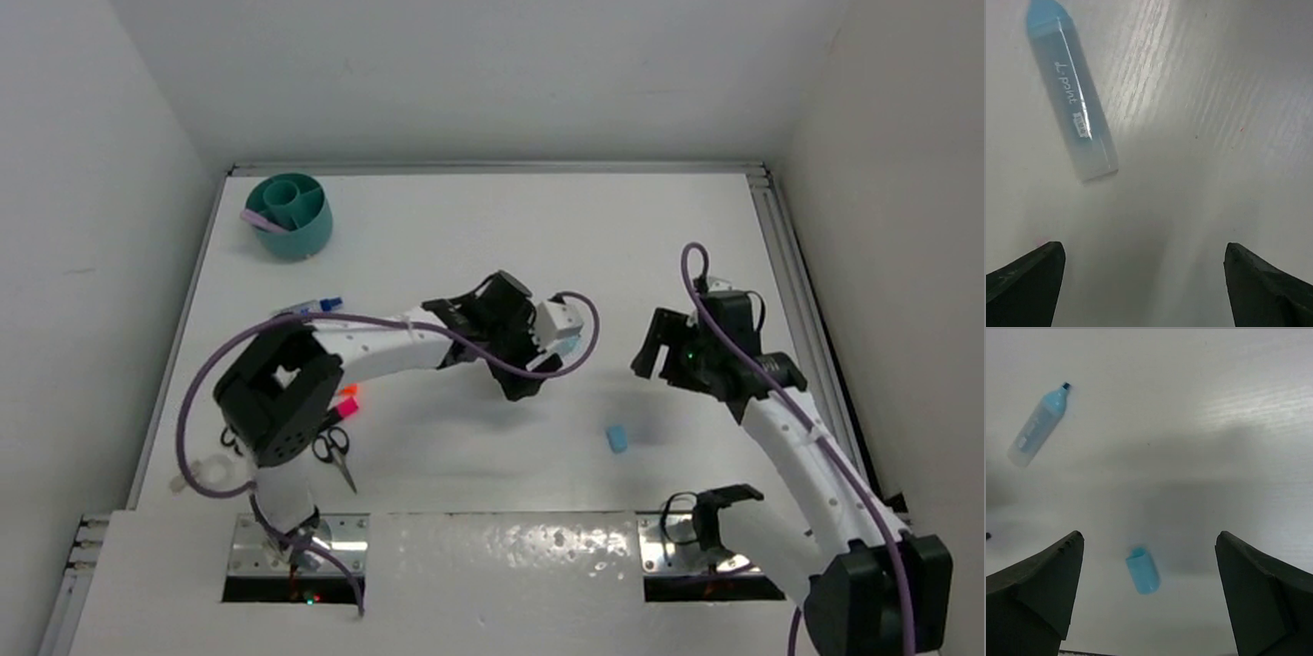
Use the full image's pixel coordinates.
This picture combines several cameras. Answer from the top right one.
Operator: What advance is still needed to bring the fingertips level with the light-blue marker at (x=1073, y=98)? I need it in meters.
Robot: Approximately 0.08 meters.
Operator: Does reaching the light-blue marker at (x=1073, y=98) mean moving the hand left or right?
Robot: Left.
